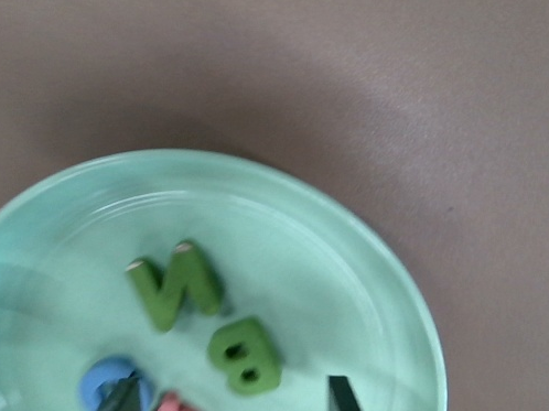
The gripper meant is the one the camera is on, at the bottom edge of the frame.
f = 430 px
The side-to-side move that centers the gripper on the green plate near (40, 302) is 8.2 cm to the left.
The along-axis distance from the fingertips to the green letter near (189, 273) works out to 0.8 cm.
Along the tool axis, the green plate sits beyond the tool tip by 2.0 cm.
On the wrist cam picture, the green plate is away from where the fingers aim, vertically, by 3.0 cm up.
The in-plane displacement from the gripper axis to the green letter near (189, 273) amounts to 1.7 cm to the left and 4.5 cm up.
